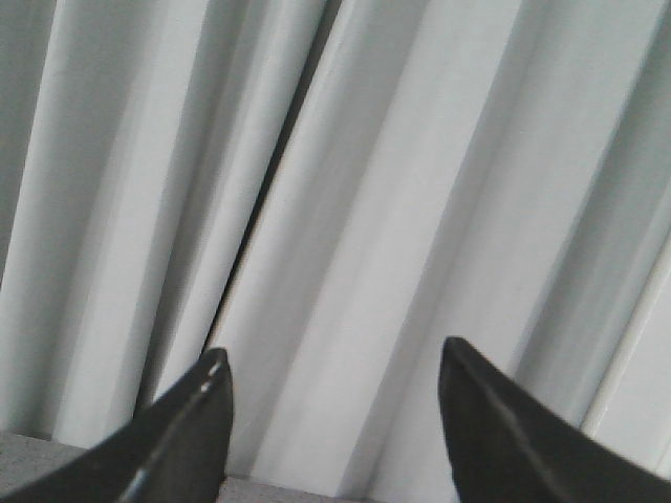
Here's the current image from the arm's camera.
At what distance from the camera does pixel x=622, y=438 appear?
Approx. 27 inches.
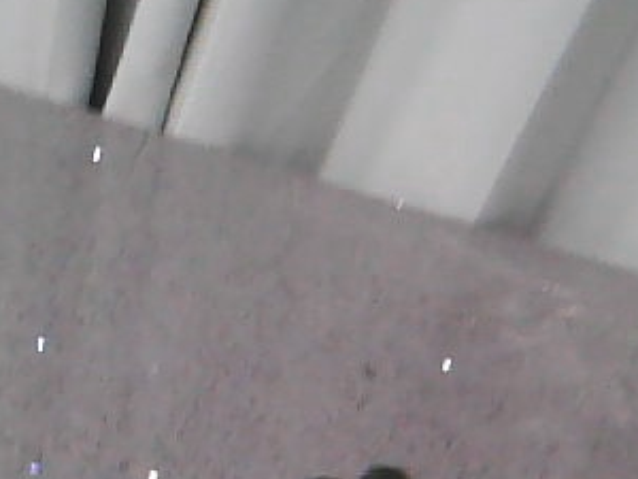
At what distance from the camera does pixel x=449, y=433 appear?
Approx. 22 inches.
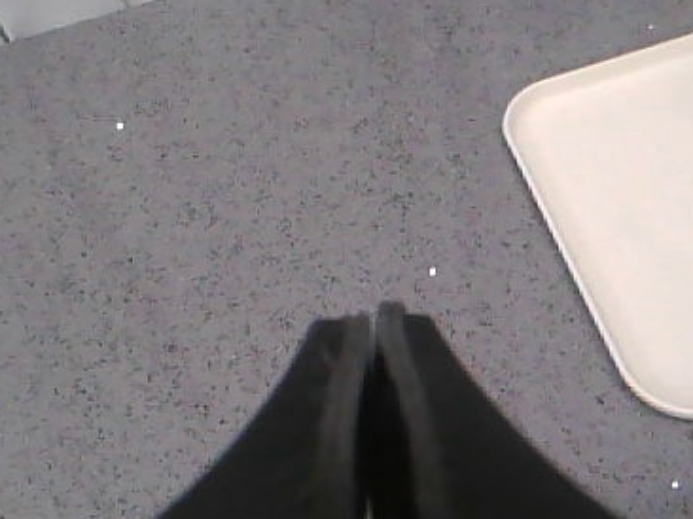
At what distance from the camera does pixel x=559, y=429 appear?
Approx. 17 inches.
